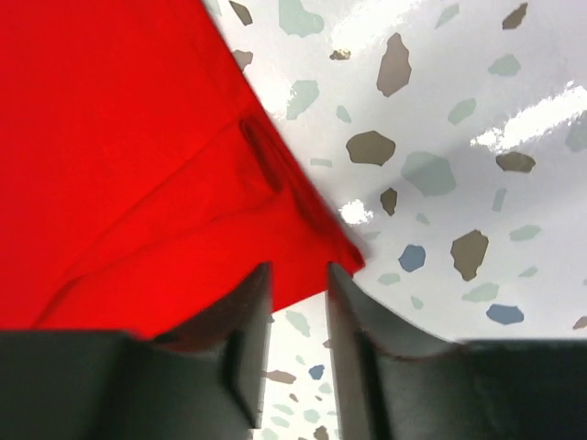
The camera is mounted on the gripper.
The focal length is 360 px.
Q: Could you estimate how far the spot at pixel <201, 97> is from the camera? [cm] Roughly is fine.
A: 18 cm
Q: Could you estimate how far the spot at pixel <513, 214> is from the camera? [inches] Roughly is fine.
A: 6 in
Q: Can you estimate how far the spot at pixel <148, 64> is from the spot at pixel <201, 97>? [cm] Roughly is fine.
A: 3 cm
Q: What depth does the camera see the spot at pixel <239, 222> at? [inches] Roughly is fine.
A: 8 in
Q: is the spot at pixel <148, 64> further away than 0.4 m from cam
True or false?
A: False
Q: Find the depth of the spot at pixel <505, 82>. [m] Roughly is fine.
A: 0.13 m
